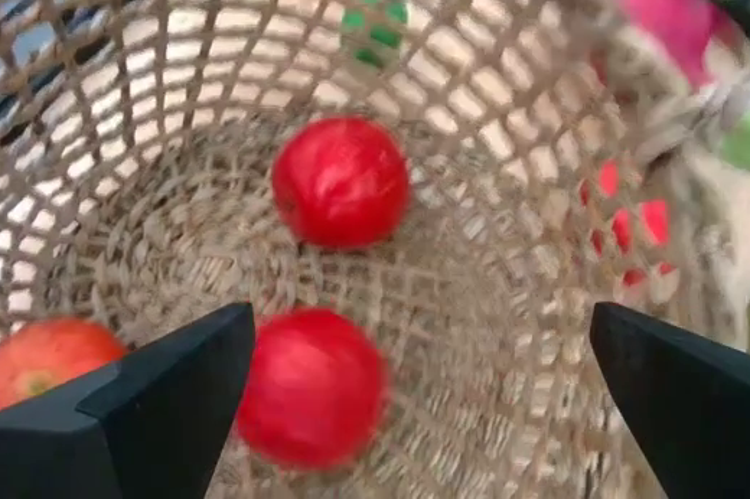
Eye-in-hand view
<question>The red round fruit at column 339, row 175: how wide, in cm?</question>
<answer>7.6cm</answer>
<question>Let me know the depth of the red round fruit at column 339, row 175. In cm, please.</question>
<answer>25.0cm</answer>
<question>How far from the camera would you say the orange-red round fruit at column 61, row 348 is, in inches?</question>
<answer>9.0in</answer>
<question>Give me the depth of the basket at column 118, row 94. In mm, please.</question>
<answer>277mm</answer>
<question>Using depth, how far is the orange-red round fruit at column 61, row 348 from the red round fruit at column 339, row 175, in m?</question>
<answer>0.163m</answer>
